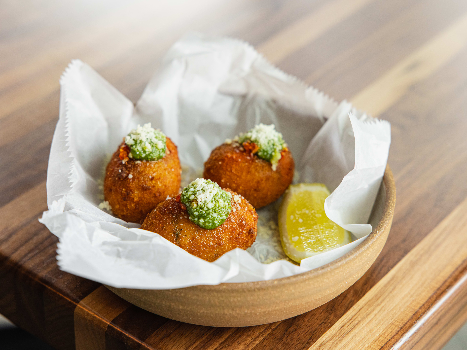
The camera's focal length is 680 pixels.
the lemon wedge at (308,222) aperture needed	2.6 cm
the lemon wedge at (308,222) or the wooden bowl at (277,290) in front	the wooden bowl
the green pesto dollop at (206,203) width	2.5 cm
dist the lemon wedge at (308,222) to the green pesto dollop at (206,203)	6.5 cm
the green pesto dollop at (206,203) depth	33.1 cm
